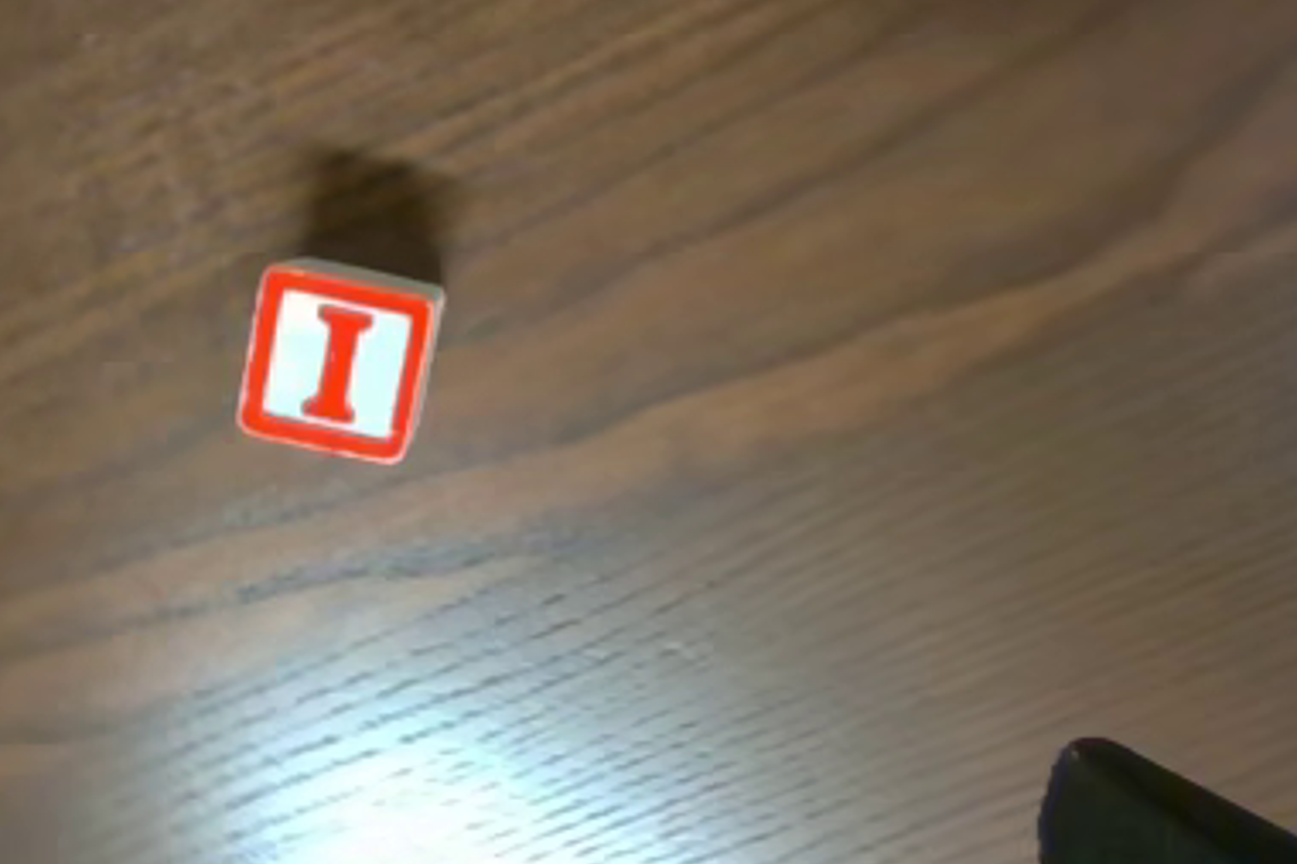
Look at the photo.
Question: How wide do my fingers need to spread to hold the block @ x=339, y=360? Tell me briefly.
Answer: Roughly 3 centimeters.

